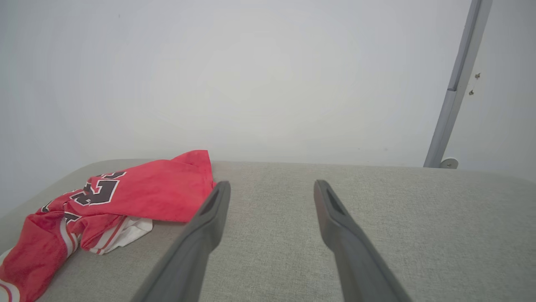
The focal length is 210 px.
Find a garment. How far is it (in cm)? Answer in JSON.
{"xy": [99, 216], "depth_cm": 27.2}
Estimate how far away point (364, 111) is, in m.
0.517
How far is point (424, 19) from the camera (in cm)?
39.6
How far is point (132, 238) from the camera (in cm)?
30.1
